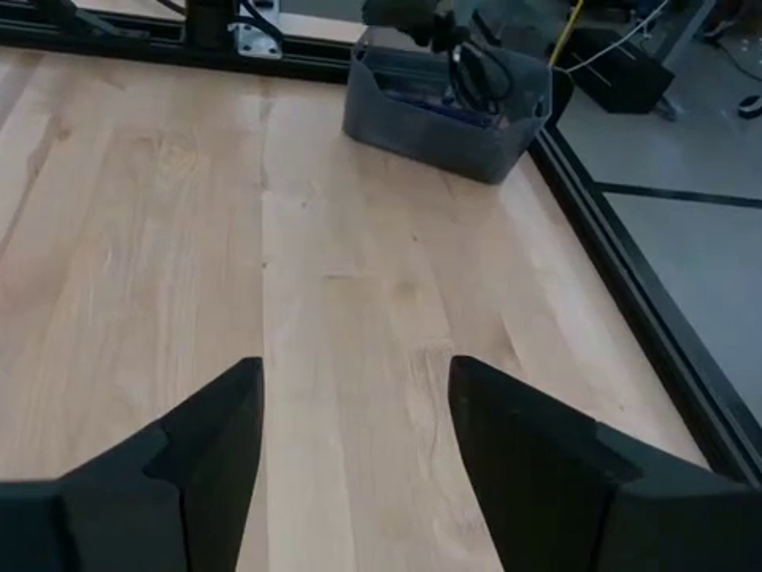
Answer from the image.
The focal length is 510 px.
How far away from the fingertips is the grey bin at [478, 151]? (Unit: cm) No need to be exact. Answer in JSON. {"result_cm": 43}
